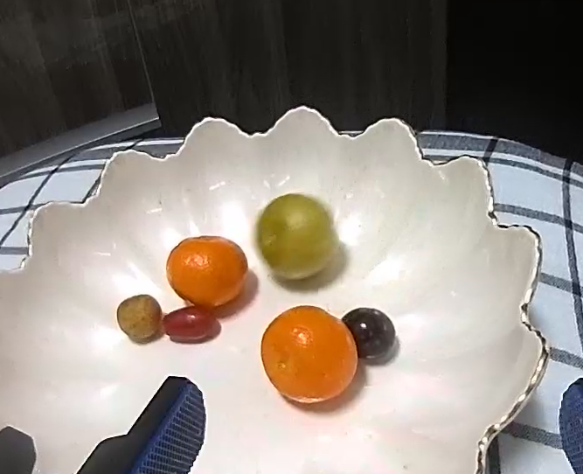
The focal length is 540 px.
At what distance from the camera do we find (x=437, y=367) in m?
0.248

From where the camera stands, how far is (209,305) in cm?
29.5

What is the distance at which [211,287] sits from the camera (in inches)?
11.40

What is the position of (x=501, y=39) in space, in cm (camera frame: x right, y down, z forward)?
(24.5, -23.8, 57.9)

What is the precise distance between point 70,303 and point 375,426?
7.52 inches

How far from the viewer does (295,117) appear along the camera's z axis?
34.0 centimetres

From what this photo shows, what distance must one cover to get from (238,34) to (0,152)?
0.345 m

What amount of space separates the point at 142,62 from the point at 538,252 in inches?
21.77

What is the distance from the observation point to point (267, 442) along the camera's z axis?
242 mm

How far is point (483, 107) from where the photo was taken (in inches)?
26.27

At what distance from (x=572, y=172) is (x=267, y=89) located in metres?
0.453

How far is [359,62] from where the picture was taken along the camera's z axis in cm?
72.3

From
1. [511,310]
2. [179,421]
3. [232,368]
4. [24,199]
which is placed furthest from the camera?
[24,199]

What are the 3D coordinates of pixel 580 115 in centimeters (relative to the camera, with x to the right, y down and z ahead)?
(30.0, -12.9, 49.7)

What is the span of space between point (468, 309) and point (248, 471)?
13.1 cm

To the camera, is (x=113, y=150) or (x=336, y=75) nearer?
(x=113, y=150)

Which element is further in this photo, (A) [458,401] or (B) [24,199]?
(B) [24,199]

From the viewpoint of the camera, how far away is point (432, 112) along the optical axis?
2.640 feet

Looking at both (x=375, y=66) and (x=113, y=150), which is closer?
(x=113, y=150)

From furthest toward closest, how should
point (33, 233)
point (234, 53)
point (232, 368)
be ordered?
point (234, 53) > point (33, 233) > point (232, 368)

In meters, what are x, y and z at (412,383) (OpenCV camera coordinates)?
(0.057, 0.071, 0.249)

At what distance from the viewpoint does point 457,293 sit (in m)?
0.260

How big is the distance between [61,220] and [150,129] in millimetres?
389
